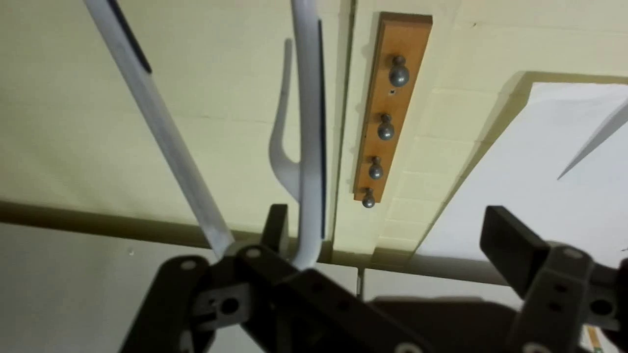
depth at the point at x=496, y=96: 16 inches.
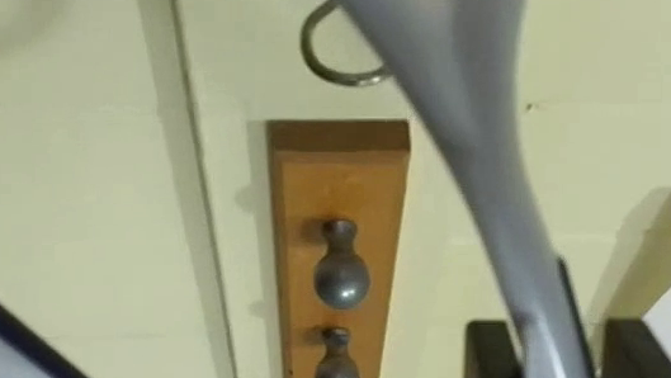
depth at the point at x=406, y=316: 16 inches.
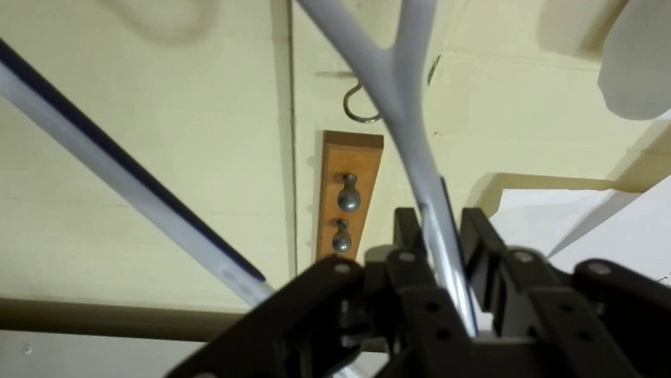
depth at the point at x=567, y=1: 10 inches.
